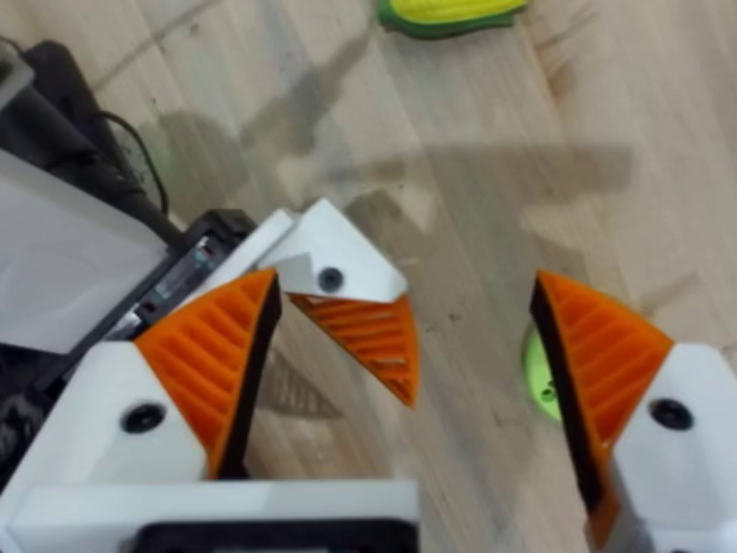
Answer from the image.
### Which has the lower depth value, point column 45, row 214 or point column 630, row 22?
Point column 45, row 214.

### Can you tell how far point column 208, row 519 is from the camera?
Roughly 9.8 cm.

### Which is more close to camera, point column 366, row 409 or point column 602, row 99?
Point column 602, row 99 sits closer.

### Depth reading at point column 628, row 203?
Estimated at 37.2 cm.

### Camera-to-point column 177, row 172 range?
Somewhere near 40.7 cm.

